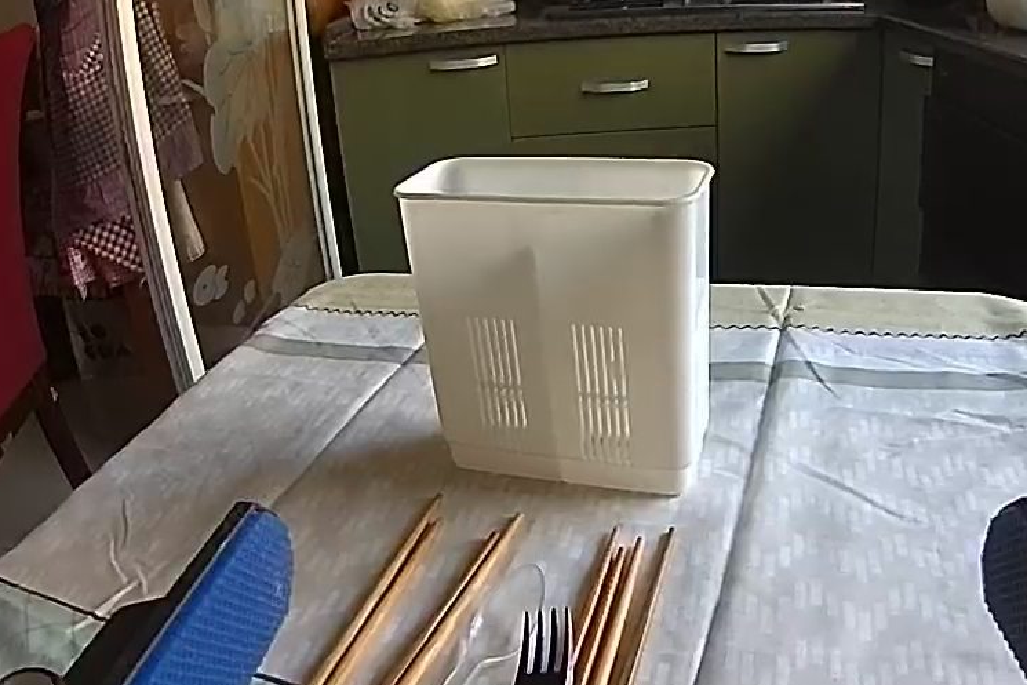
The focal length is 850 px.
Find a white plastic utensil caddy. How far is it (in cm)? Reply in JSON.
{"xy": [560, 276], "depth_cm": 38.0}
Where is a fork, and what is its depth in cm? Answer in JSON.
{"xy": [545, 656], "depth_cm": 31.6}
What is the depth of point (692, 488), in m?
0.426
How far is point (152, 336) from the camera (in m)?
1.444
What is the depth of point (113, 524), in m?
0.400
